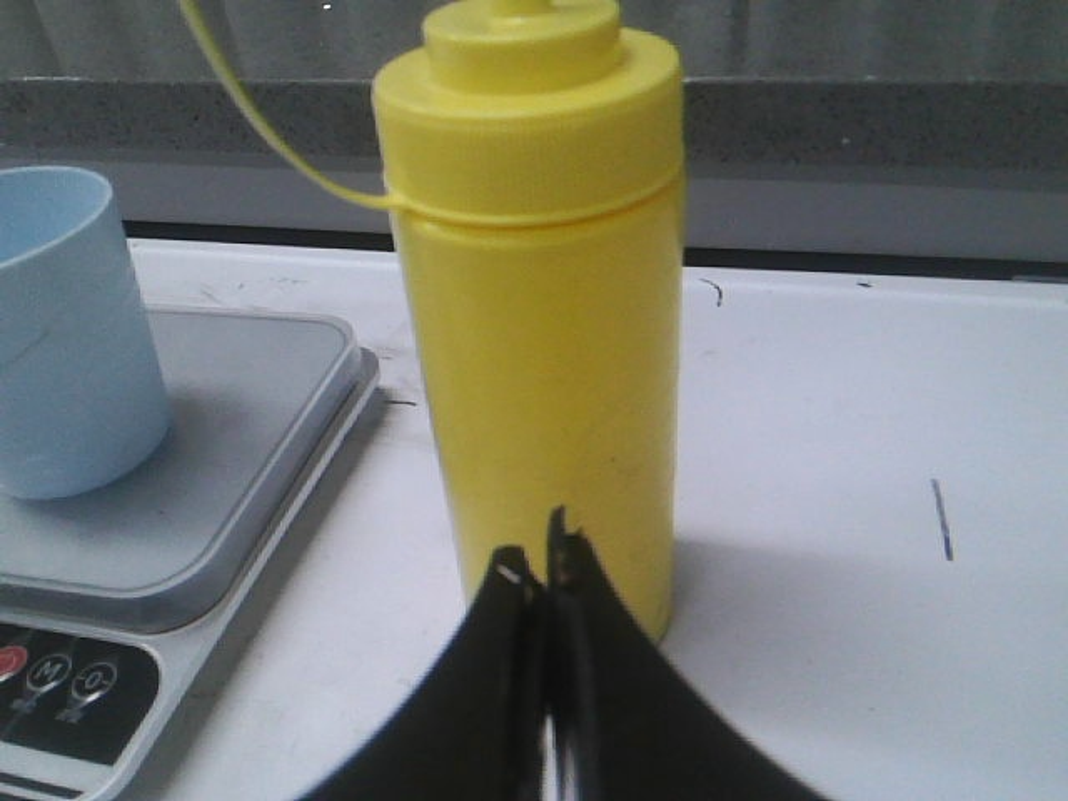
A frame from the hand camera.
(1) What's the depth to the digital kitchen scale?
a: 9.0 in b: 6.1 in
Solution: a
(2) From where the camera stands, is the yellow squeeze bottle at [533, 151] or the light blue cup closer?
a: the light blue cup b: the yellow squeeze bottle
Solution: b
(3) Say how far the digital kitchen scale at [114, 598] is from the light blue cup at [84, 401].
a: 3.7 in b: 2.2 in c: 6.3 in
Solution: b
